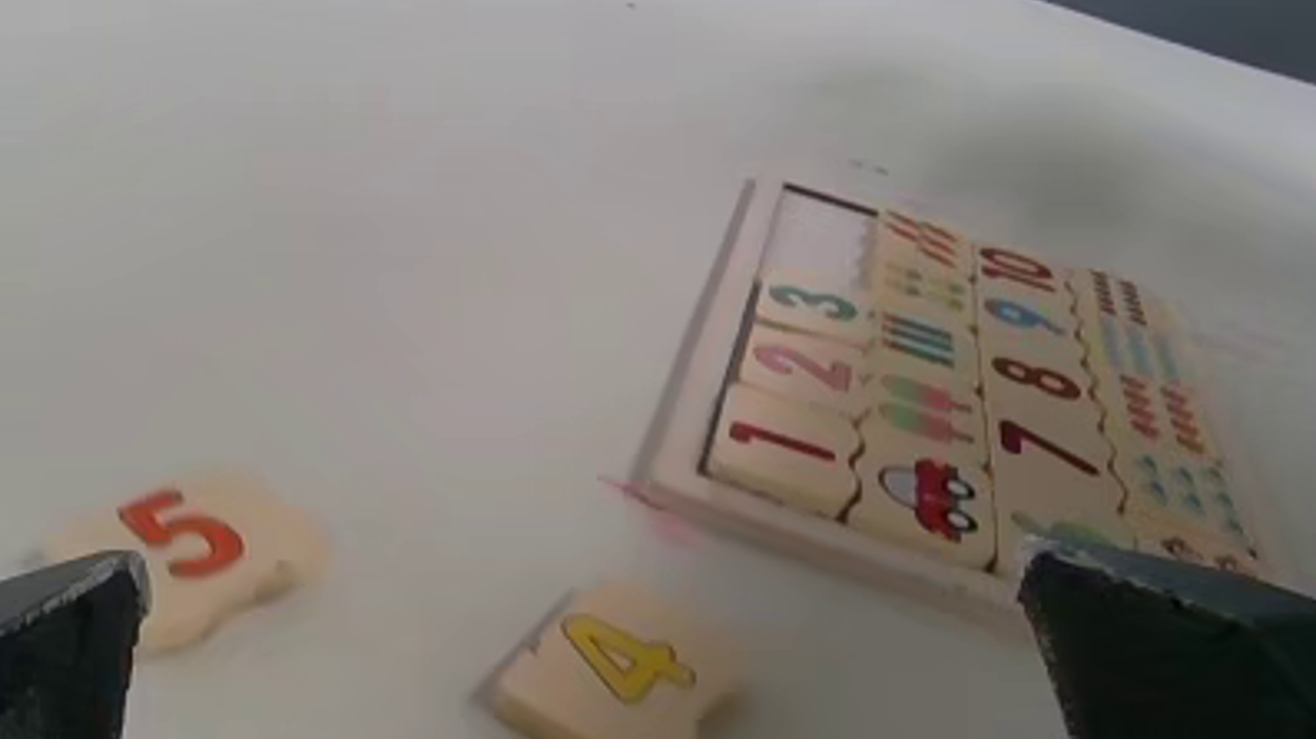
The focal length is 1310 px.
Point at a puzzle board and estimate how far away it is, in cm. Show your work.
Pixel: (903, 402)
Opposite edges: (692, 338), (1251, 502)
Apparent size = √((1251 - 692)² + (502 - 338)²) = 583 px
Physical size ≈ 12.9 cm
Depth = focal length · physical size / apparent size = 1310 · 12.9 / 583 = 29.0 cm
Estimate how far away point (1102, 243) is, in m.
0.422
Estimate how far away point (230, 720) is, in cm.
16.9
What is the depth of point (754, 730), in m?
0.190
